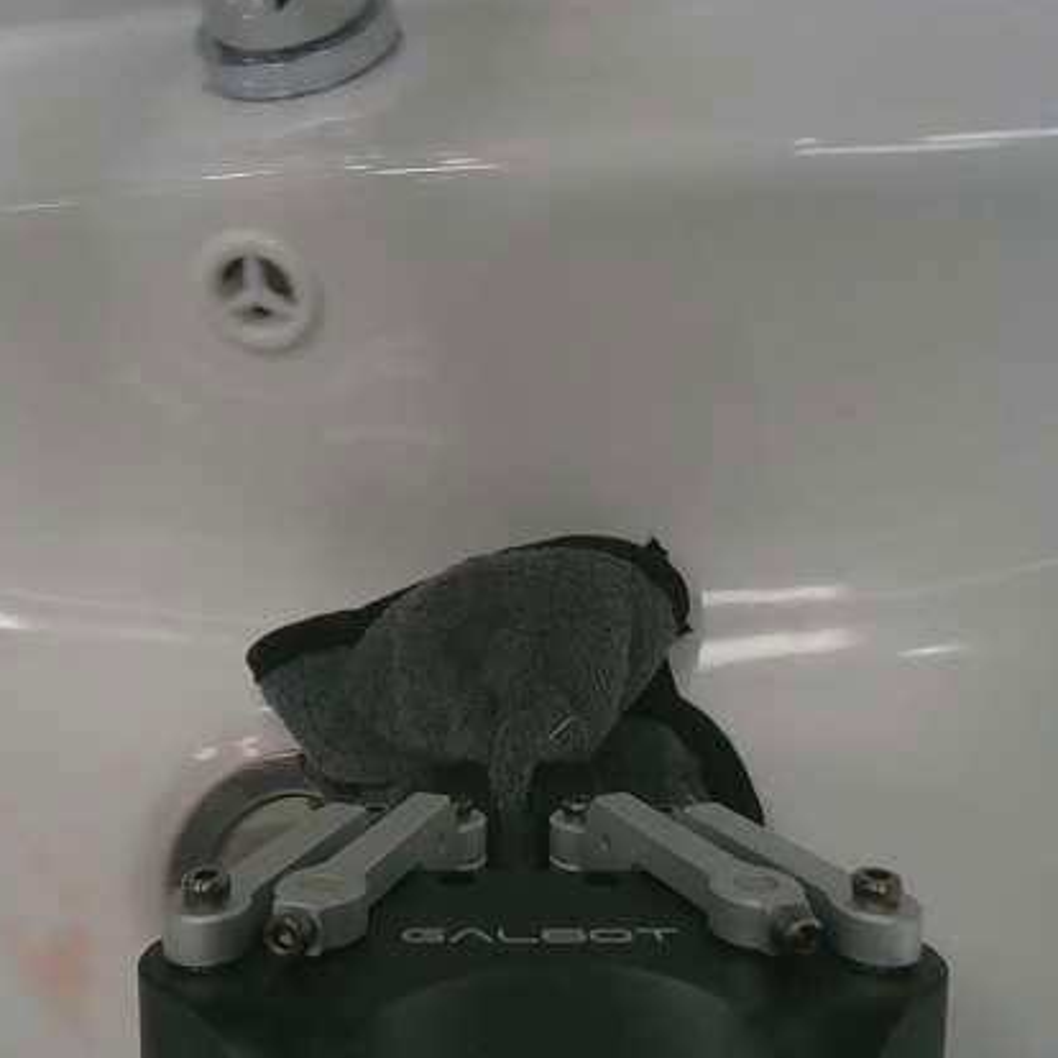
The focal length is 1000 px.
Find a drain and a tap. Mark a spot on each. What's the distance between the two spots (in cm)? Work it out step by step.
Drain: at (259, 297), depth ≈ 22.9 cm
Tap: at (300, 21), depth ≈ 23.0 cm
Difference across the image ≈ 6.5 cm
Depth difference = 23.0 - 22.9 = 0.1 cm
Total distance = sqrt(difference across the image^2 + depth difference^2) = sqrt(6.5^2 + 0.1^2) = 6.5 cm
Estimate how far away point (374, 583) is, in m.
0.27
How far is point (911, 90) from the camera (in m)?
0.20
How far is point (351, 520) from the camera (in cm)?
25.8
